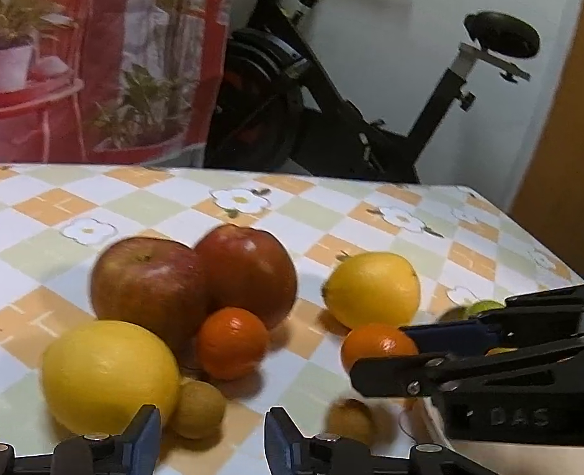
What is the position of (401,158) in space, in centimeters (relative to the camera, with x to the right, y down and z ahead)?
(31.4, -22.7, 128.4)

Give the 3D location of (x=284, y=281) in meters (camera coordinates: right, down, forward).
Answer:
(-0.004, 0.025, 0.269)

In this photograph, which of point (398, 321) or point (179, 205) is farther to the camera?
point (179, 205)

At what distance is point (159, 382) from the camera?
17.9 cm

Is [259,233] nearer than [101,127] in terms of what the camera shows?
Yes

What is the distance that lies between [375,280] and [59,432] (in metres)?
0.200

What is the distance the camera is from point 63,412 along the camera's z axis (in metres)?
0.164

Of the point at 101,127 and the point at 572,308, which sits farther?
the point at 101,127

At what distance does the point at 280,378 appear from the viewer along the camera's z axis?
25.8cm

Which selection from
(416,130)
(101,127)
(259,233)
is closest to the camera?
(259,233)

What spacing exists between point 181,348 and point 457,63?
115.7 centimetres

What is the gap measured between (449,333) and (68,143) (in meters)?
0.942

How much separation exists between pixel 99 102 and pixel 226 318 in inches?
35.70

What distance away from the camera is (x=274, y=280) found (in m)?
0.264

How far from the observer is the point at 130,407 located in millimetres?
167

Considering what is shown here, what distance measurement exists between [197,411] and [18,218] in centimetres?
24.5

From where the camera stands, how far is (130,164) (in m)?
1.153

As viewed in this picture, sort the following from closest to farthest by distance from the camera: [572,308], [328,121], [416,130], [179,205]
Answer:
[572,308]
[179,205]
[416,130]
[328,121]

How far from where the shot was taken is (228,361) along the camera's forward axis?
226mm

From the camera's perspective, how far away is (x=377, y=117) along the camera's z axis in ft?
5.036

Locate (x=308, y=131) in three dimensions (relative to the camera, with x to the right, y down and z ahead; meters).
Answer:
(0.056, -0.327, 1.411)

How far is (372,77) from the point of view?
4.936 feet

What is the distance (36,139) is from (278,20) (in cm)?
80.0
